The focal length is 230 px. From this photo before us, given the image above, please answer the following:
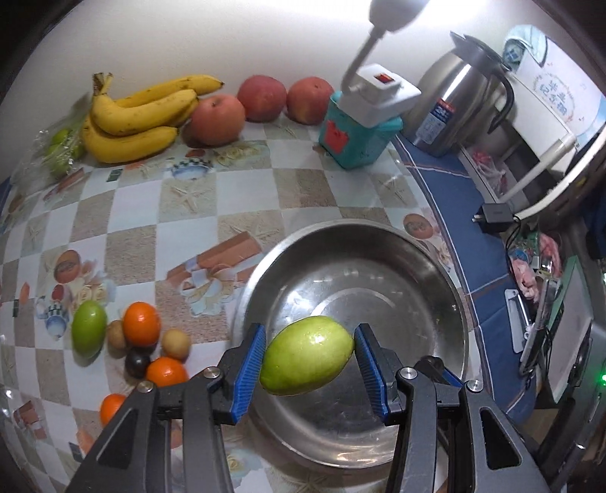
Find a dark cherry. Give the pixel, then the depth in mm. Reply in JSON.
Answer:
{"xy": [137, 362], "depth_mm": 136}

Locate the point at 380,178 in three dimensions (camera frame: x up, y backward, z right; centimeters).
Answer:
(12.5, -29.9, 10.4)

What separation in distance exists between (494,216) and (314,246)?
1.096ft

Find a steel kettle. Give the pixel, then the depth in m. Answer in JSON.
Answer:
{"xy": [454, 102], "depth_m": 0.267}

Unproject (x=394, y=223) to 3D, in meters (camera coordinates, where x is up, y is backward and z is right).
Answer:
(0.053, -0.271, 0.108)

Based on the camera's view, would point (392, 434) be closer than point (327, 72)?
Yes

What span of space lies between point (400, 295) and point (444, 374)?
10.1 cm

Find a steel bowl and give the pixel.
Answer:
(447, 273)

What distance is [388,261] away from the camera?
238 mm

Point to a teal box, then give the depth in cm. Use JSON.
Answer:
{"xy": [356, 138], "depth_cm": 23.9}

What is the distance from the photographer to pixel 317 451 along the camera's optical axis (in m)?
0.144

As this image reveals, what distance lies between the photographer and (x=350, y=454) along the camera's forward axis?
0.150m

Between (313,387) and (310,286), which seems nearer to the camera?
(313,387)

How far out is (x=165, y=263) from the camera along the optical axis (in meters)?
0.191

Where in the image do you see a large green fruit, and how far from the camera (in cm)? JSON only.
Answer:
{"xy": [306, 356], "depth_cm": 10.5}

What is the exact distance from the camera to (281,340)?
4.44 inches

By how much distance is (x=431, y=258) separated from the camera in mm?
223

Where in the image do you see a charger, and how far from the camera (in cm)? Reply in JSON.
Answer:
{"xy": [496, 218], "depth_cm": 29.5}

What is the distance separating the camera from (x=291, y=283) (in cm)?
20.8

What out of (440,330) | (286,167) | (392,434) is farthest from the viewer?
(286,167)

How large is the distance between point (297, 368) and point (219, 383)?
1.62 inches

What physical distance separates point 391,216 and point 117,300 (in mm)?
320

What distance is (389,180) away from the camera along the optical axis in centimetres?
30.2
